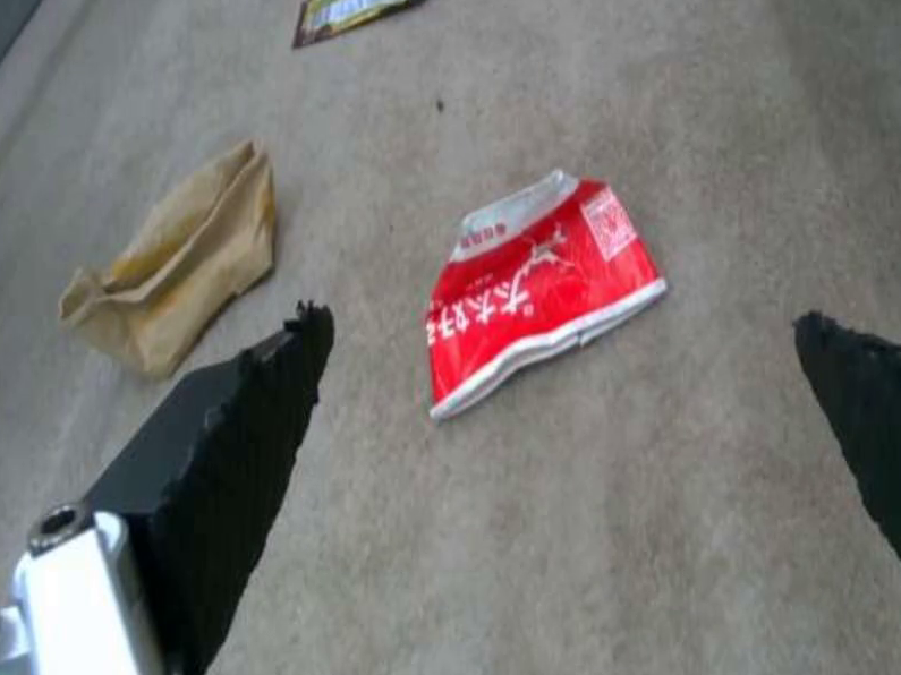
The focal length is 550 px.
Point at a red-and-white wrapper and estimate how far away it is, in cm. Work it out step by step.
Location: (547, 266)
Edges: (426, 333), (630, 222)
Apparent size = √((630 − 426)² + (333 − 222)²) = 232 px
Real size ≈ 15.3 cm
Depth = focal length × real size ÷ apparent size = 550 × 15.3 ÷ 232 = 36.3 cm
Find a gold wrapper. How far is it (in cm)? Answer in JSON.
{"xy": [337, 9], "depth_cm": 65.5}
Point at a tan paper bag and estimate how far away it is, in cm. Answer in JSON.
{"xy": [201, 249], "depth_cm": 47.5}
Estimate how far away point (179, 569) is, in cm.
7.0
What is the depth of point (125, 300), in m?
0.447
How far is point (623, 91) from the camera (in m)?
0.466
